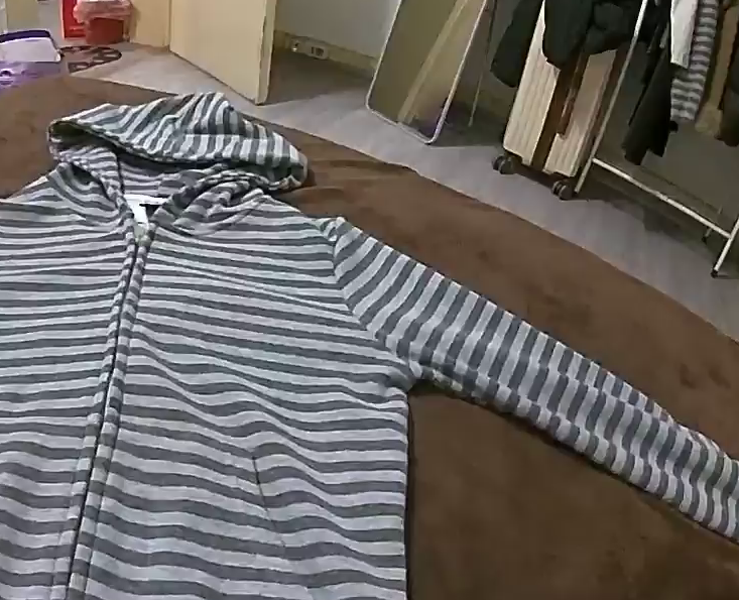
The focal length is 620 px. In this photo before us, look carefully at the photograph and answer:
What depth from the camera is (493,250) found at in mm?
654

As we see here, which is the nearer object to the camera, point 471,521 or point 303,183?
point 471,521

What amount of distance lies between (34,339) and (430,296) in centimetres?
33.1

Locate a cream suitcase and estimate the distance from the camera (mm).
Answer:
[550, 110], 1859 mm

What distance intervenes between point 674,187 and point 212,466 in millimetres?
2161

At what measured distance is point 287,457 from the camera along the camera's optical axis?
38.0 cm

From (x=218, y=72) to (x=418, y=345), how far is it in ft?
6.645

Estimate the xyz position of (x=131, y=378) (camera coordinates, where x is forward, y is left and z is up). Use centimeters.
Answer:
(39.7, 16.1, -5.1)

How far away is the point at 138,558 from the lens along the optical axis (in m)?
0.304

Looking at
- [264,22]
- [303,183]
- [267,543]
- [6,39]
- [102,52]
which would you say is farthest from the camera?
[102,52]

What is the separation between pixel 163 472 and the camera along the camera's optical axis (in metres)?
0.352

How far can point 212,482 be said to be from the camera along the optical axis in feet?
1.167

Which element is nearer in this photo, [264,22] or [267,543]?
[267,543]

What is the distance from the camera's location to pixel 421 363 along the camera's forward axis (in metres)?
0.479

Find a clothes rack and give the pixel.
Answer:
[714, 39]

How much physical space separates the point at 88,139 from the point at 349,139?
1.379 m

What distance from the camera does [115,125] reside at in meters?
0.664

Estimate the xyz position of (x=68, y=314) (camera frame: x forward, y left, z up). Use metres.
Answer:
(0.438, 0.229, -0.005)

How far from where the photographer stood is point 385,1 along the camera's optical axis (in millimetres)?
2228
